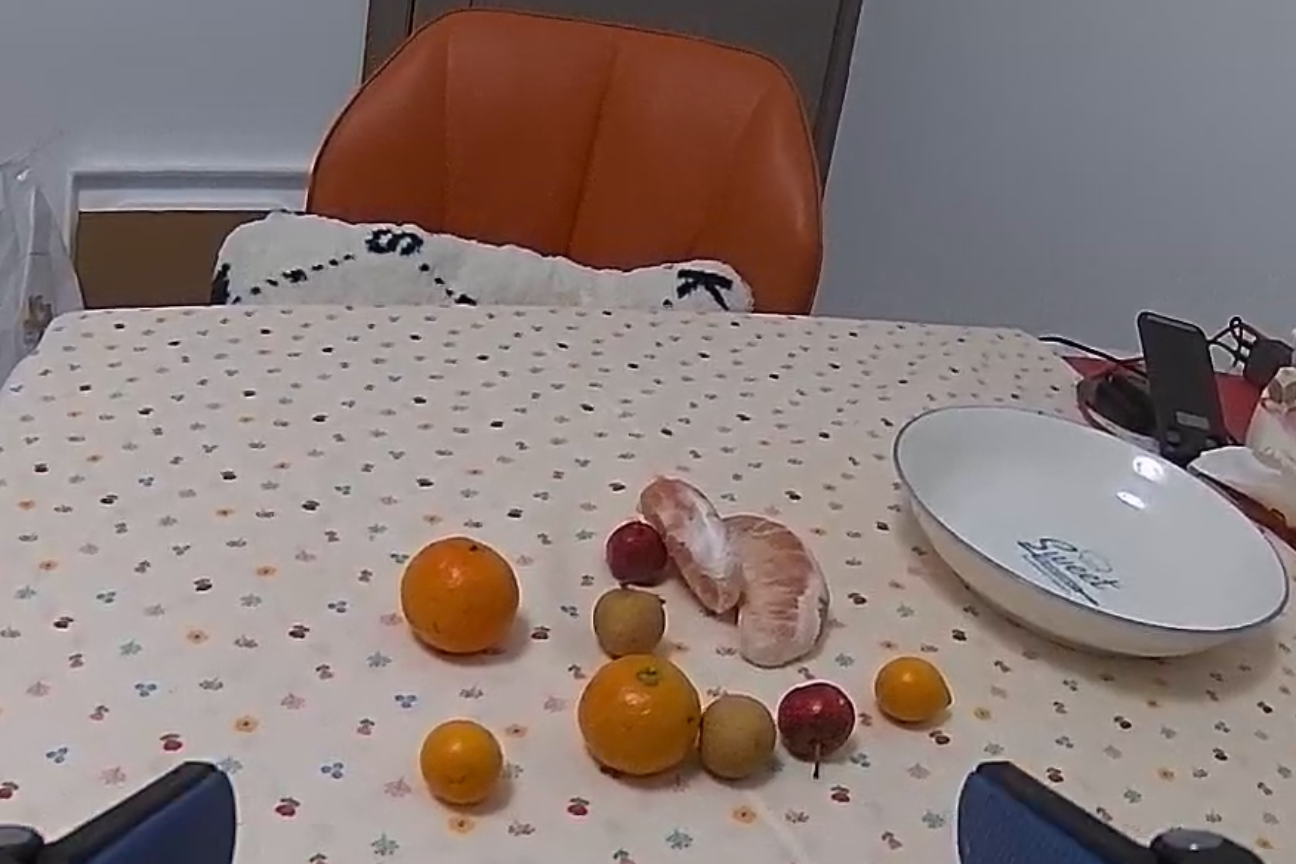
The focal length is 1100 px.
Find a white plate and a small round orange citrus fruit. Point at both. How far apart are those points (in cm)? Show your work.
White plate: pixel (1094, 540), depth ~ 52.5 cm
Small round orange citrus fruit: pixel (460, 594), depth ~ 37.6 cm
Difference in the image plane ~ 30.0 cm
Depth difference = 52.5 - 37.6 = 14.9 cm
Straight-line distance = sqrt(difference in the image plane**2 + depth difference**2) = sqrt(30.0**2 + 14.9**2) = 33.5 cm
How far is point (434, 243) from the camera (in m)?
0.94
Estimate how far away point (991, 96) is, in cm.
154.8
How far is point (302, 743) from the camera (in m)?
0.34
